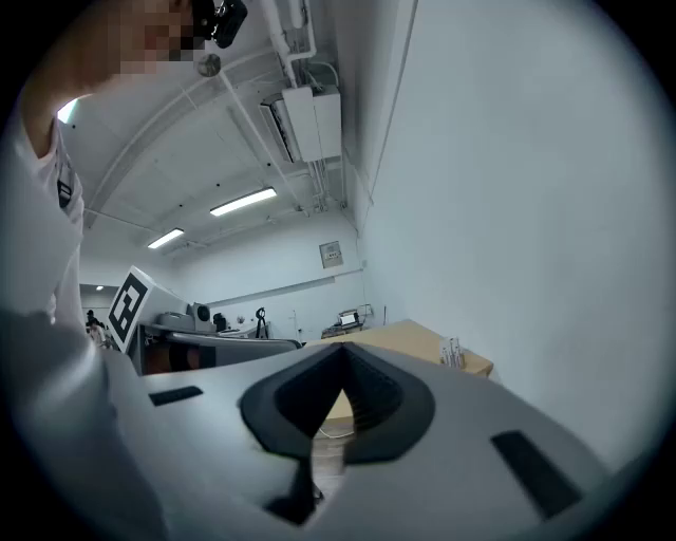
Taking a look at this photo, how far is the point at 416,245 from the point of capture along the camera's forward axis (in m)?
0.986

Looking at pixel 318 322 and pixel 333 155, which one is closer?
pixel 333 155

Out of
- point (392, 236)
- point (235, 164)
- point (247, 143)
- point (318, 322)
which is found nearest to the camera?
point (392, 236)

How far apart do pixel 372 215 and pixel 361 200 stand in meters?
0.448

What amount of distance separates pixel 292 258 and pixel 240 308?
5.766 ft

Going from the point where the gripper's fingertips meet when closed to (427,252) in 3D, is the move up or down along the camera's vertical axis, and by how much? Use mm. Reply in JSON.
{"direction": "up", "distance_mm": 158}

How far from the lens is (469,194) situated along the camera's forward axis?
458mm

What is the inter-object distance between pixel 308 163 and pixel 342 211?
139.7 centimetres

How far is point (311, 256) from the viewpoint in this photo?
3.325 metres

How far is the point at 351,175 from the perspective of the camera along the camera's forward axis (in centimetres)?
223.7

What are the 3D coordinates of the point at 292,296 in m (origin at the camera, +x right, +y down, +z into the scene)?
(-1.045, 0.576, 3.352)

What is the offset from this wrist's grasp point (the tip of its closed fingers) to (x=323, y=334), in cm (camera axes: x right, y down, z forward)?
(-32.5, 124.1, 294.9)

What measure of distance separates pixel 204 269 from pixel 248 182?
8.850ft

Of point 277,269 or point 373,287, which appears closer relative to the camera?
point 373,287

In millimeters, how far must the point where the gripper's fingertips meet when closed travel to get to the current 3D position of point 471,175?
681

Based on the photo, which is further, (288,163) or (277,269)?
(277,269)

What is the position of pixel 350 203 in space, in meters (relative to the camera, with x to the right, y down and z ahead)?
(0.196, -1.329, 3.052)

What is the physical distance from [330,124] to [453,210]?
1547mm

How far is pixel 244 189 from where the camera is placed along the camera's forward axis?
2.377 m

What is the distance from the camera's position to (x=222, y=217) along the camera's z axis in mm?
2806

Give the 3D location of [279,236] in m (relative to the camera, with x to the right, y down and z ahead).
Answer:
(-1.344, -0.743, 3.355)

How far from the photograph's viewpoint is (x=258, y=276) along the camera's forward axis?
3.349 meters

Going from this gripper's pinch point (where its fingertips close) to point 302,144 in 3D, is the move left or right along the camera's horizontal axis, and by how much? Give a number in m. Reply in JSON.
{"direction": "left", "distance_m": 0.410}

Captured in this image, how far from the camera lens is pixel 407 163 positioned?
0.803 meters

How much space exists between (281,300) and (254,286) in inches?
28.39

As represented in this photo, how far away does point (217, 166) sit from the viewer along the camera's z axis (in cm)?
179.4

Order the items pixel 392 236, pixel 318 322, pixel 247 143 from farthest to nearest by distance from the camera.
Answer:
pixel 318 322, pixel 247 143, pixel 392 236
